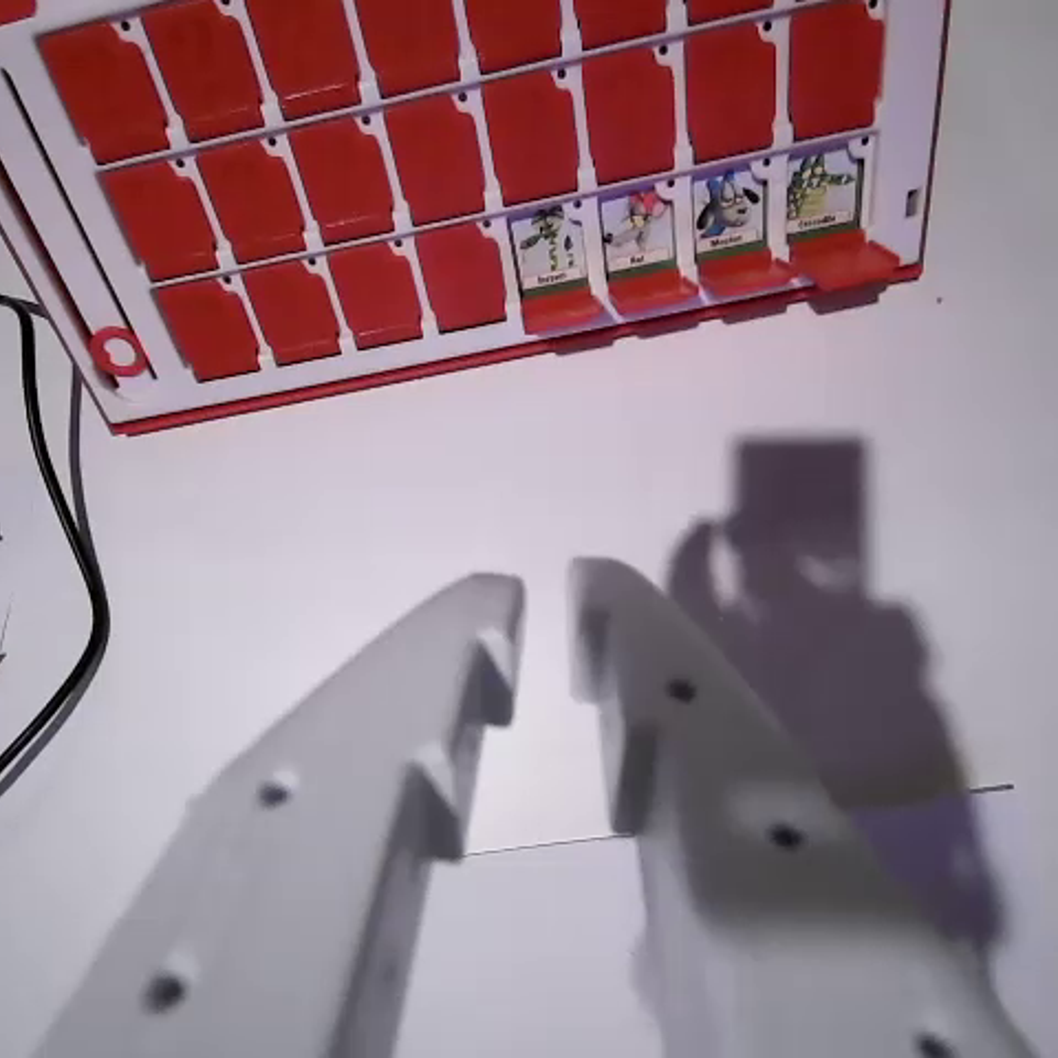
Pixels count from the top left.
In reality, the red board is 3 cm wide.
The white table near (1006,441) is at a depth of 27 cm.
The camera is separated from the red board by 25 cm.
